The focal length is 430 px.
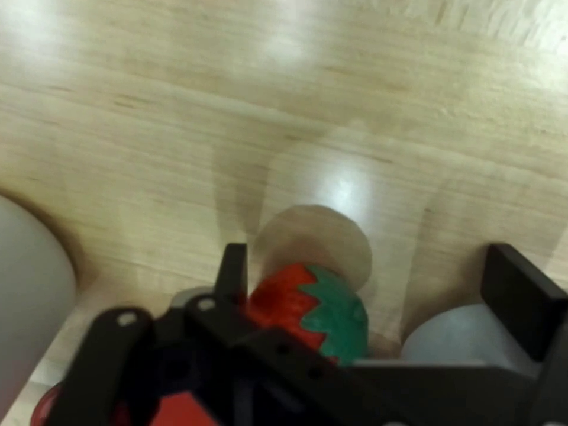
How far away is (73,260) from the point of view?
195 millimetres

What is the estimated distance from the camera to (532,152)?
13.4 cm

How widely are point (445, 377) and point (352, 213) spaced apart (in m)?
0.075

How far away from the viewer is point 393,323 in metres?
0.183

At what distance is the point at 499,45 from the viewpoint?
120 millimetres

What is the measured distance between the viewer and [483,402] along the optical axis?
0.276ft

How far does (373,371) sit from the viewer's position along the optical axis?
0.303ft

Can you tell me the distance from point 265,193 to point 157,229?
0.050 meters

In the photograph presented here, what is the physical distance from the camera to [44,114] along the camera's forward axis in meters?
0.157

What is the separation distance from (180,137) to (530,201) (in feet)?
0.394

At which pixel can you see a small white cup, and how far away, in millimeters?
(464, 332), 154 millimeters

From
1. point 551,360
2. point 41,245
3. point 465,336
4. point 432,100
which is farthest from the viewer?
point 41,245

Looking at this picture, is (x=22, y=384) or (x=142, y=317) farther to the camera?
(x=22, y=384)

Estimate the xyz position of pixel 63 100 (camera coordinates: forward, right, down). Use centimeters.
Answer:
(15.3, -7.7, -4.0)

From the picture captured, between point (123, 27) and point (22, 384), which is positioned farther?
point (22, 384)

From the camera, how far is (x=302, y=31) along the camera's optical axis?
126mm

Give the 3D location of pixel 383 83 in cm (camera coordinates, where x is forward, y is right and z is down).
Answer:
(13.0, 3.0, -3.9)

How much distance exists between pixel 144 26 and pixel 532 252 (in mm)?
151
